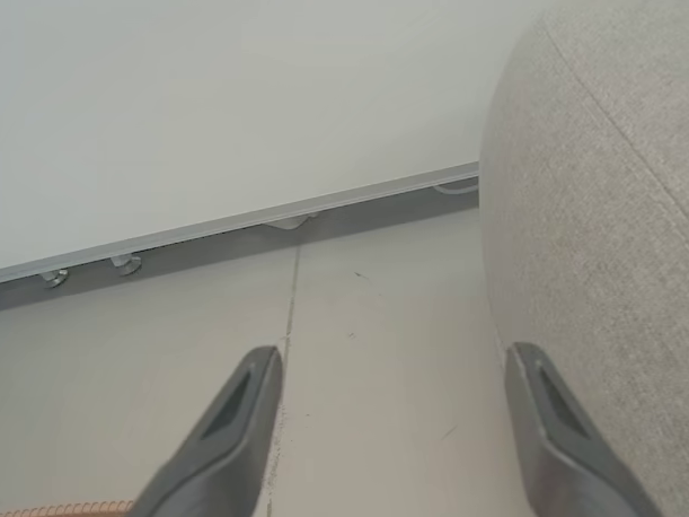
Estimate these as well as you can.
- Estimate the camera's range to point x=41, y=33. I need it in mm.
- Maybe 587 millimeters.
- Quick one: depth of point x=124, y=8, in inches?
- Close to 22.7 inches.
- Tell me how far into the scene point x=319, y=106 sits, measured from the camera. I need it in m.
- Roughly 0.644 meters.
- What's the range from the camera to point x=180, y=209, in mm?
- Roughly 725 millimeters from the viewpoint.
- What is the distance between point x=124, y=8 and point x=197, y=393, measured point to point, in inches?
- About 15.7 inches apart.
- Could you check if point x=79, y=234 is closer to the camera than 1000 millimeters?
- Yes
